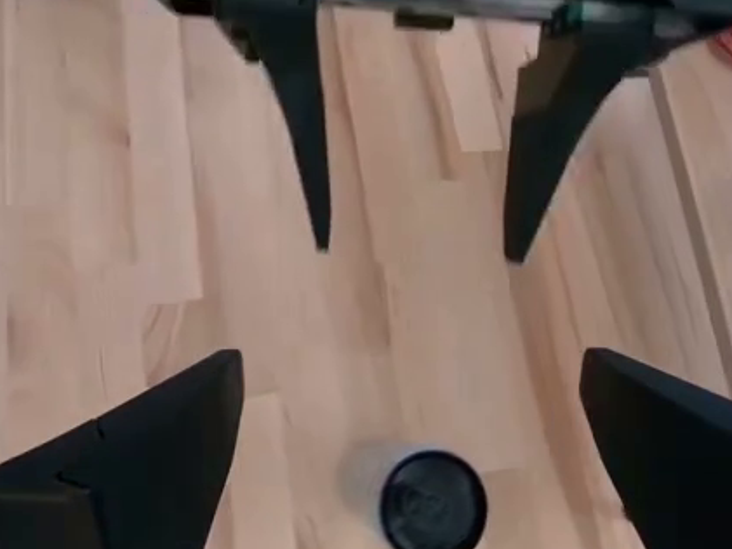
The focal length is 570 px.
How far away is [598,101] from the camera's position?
0.566 ft

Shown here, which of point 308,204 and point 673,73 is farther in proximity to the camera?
point 673,73

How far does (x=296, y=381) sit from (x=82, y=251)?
0.619 ft

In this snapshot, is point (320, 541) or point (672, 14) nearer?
point (672, 14)

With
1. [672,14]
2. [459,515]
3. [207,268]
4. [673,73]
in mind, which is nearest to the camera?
[672,14]

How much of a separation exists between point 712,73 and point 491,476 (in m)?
0.329

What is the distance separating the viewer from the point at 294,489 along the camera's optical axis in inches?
15.97

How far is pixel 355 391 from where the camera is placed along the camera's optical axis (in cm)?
43.1

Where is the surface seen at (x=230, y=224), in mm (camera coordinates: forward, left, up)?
(447, 108, 39)

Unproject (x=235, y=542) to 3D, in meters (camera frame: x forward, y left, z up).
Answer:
(0.390, 0.091, -0.187)

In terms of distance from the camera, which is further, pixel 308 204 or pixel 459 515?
pixel 459 515

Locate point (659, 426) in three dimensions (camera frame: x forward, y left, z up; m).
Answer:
(0.083, -0.043, -0.022)

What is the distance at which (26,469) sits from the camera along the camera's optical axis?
0.201 ft

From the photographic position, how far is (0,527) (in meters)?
0.046

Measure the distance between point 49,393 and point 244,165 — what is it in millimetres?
223

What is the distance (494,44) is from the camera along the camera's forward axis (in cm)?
53.6

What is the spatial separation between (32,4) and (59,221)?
0.196 meters

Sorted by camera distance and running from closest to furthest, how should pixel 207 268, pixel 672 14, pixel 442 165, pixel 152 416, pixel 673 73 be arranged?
1. pixel 152 416
2. pixel 672 14
3. pixel 673 73
4. pixel 207 268
5. pixel 442 165

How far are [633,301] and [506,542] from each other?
23.1 centimetres

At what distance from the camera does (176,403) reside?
80 mm

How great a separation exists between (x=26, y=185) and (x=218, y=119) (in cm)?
15.5

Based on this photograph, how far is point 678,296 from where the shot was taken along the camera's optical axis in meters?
0.502

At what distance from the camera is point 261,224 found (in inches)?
17.76
